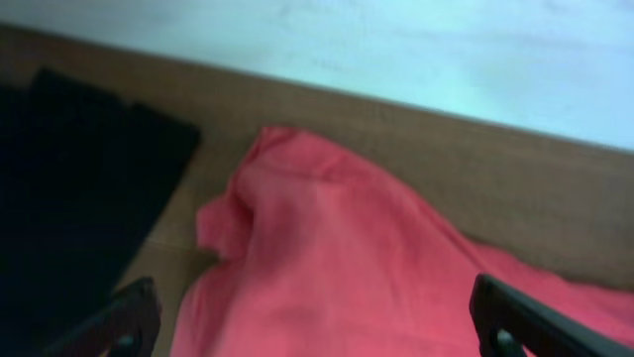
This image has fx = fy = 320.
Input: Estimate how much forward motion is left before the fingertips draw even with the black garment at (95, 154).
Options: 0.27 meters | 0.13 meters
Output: 0.13 meters
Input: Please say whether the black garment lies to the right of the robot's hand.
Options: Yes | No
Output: No
